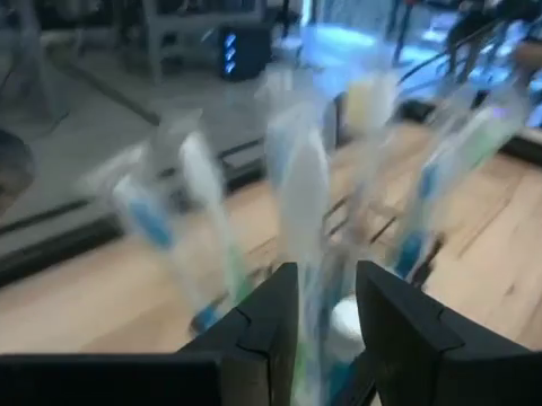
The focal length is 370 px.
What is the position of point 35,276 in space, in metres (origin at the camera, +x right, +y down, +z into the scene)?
(-0.201, 0.063, 0.324)

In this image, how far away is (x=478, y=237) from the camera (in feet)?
1.297

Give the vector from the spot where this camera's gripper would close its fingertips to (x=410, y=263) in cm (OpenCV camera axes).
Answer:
(6.3, 1.5, 9.7)

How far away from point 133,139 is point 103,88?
1.160m

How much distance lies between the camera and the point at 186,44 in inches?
148.00

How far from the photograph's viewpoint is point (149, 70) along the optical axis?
12.183 ft

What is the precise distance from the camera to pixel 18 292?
310 millimetres

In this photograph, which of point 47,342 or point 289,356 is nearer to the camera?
point 289,356

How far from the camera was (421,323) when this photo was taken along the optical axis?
0.065 metres

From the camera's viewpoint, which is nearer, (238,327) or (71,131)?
(238,327)

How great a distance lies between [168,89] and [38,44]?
1045 millimetres

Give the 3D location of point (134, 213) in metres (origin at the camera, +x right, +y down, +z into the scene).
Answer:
(-0.052, 0.004, 0.144)

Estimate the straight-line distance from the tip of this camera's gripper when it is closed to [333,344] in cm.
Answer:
7.7

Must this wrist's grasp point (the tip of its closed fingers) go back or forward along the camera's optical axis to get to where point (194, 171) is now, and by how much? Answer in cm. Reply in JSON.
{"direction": "forward", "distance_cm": 6.2}

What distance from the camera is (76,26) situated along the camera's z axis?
390.4 cm

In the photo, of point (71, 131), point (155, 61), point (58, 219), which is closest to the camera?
point (58, 219)

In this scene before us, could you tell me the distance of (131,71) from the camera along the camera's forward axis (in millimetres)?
3816

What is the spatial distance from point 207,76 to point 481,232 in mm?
3797

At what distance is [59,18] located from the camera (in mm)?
3828

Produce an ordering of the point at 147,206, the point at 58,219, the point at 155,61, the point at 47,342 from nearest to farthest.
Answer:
the point at 147,206, the point at 47,342, the point at 58,219, the point at 155,61

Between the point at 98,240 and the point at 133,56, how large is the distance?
3999mm

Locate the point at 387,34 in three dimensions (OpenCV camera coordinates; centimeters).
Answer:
(149.1, -215.2, 456.0)

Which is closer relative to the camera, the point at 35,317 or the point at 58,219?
the point at 35,317

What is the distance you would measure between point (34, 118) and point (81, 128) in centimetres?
39.2

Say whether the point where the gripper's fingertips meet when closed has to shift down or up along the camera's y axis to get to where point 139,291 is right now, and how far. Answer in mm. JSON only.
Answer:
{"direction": "down", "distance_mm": 55}

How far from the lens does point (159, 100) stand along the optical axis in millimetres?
3178

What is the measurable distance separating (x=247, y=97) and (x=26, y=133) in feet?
5.675
